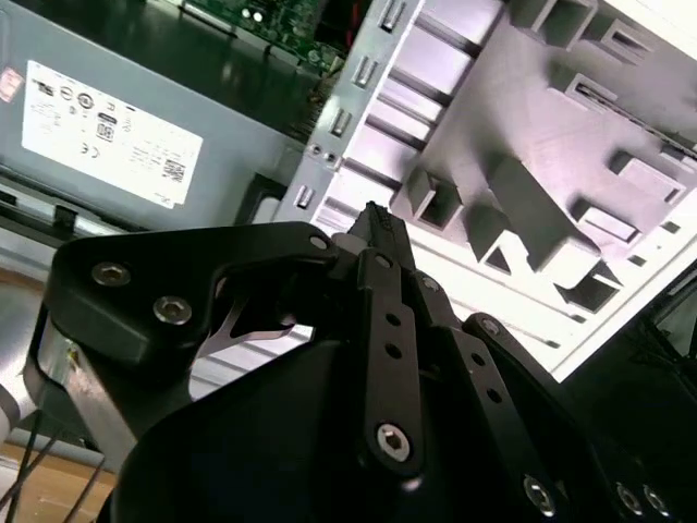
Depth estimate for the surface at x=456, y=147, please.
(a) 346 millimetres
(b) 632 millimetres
a
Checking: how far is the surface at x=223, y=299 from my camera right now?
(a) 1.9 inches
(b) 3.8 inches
b
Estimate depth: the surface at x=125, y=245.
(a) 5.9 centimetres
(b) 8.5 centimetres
b
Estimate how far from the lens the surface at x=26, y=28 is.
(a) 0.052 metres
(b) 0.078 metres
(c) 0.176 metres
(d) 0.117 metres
c
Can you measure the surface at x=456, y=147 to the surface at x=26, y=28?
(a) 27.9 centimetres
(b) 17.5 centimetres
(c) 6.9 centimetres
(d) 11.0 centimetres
a
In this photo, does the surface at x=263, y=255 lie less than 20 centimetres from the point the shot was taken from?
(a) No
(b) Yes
b
